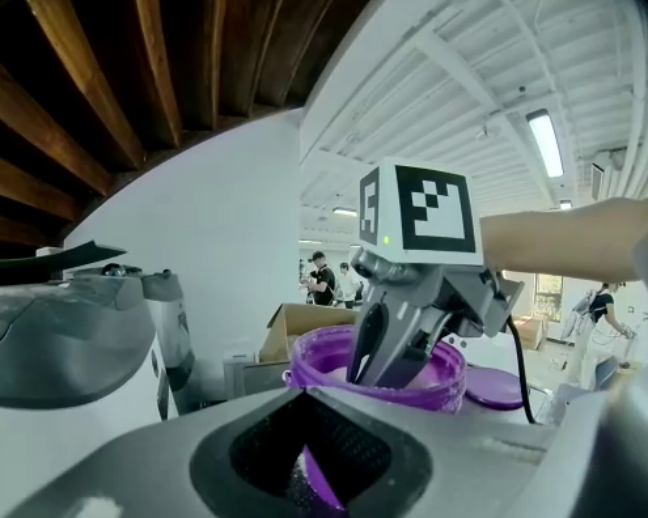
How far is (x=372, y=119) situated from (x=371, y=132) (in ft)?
0.641

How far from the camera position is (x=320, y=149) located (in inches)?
88.26

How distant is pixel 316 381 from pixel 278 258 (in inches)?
53.37

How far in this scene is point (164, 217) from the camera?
3.342 ft

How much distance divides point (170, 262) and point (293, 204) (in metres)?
0.970

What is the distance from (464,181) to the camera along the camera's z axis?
0.110 meters

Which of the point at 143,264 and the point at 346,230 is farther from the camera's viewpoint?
the point at 346,230

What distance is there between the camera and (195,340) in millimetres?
1100

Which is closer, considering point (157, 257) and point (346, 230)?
point (157, 257)

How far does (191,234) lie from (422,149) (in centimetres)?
247.7

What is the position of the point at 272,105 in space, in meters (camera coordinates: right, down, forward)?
(-0.350, -1.183, 1.311)

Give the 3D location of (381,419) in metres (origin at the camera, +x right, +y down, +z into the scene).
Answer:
(0.024, 0.059, 0.059)

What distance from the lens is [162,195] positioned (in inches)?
39.79

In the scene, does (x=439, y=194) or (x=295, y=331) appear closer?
(x=439, y=194)

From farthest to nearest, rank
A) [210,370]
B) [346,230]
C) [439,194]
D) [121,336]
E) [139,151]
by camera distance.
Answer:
[346,230]
[210,370]
[139,151]
[121,336]
[439,194]

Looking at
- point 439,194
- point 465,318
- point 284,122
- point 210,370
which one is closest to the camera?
point 439,194

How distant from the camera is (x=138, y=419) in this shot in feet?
0.422

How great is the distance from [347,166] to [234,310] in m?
2.196

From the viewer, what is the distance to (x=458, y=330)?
0.459 feet

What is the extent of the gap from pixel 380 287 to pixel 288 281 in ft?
4.467

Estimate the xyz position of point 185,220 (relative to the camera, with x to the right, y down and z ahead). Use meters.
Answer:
(-0.874, -0.274, 1.092)

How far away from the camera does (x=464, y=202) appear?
108 mm

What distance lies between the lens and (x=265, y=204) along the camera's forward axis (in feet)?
4.559
